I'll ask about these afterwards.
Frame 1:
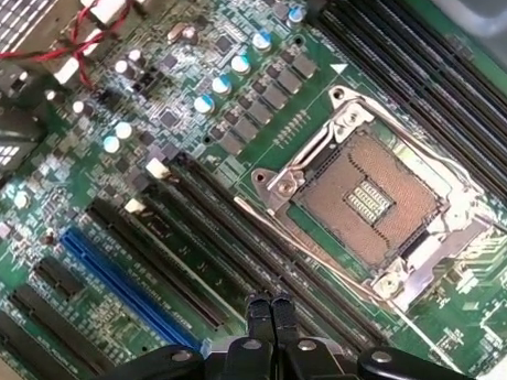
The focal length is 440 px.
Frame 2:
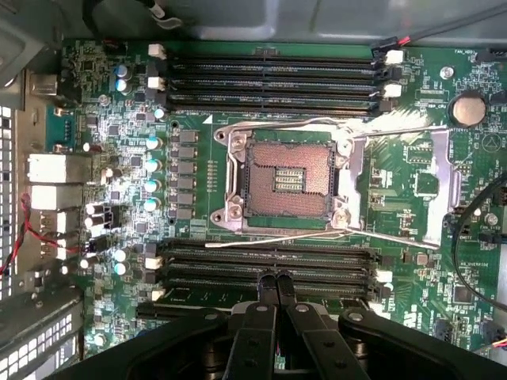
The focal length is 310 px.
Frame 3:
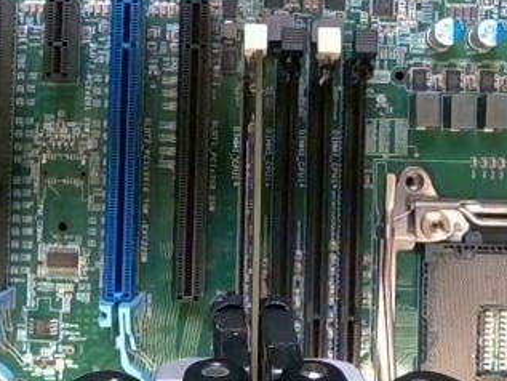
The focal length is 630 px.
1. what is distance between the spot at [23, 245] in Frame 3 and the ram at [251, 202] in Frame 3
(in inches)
2.8
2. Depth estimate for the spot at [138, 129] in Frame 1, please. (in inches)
8.5
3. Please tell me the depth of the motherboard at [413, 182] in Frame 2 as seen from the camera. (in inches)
8.0
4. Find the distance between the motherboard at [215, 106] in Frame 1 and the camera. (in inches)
8.5
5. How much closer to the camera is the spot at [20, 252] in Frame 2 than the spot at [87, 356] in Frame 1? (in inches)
1.2
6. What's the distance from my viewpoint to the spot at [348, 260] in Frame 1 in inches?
8.5
